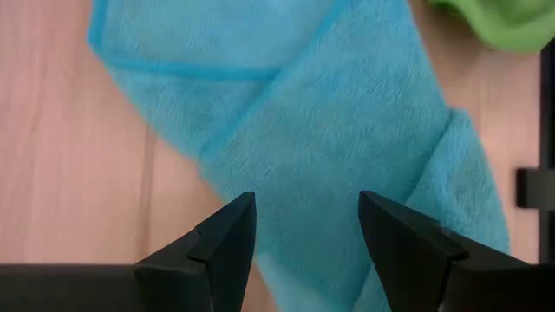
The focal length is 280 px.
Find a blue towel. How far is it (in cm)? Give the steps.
Location: (284, 86)
Endpoints: (206, 178), (426, 58)
Size in the image = √((426 − 206)² + (178 − 58)²) = 251 px
True size ≈ 12.9 cm
Depth = focal length × true size / size in the image = 280 × 12.9 / 251 = 14.4 cm
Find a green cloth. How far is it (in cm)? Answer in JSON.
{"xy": [512, 22], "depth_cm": 14.1}
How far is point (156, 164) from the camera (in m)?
0.137
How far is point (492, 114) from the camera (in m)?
0.175
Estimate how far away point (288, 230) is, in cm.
14.2
